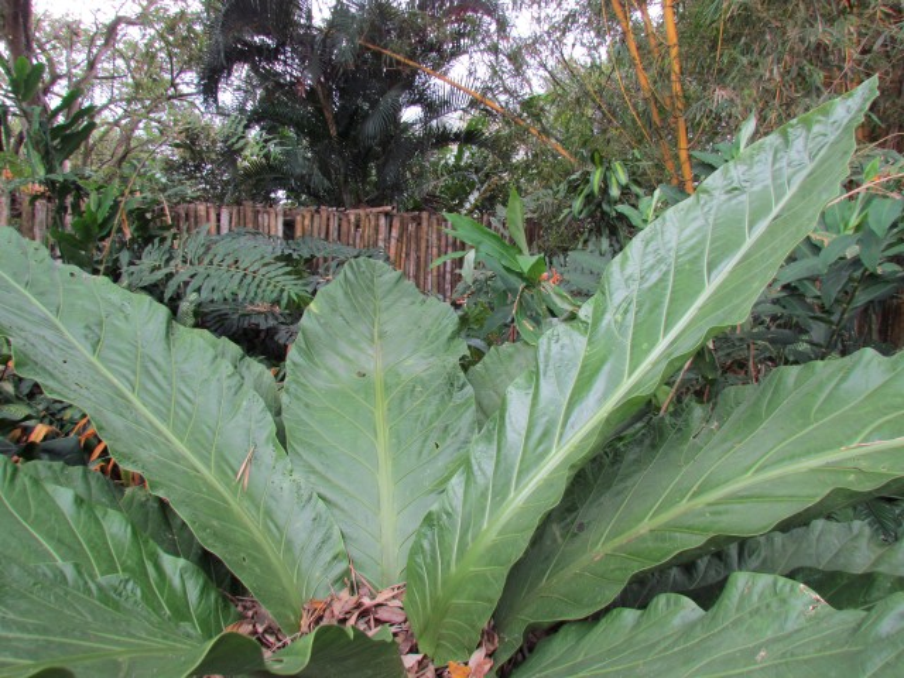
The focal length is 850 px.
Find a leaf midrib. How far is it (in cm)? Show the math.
Location: (384, 459)
Endpoints: (376, 281), (390, 581)
Span in pixels = √((390 − 376)² + (581 − 281)²) = 300 px
True span ≈ 53.6 cm
Distance from the camera = focal length × true span ÷ span in pixels = 850 × 53.6 ÷ 300 = 151.9 cm
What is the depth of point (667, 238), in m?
1.449
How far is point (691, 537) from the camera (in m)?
1.343
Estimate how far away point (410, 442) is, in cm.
154.5
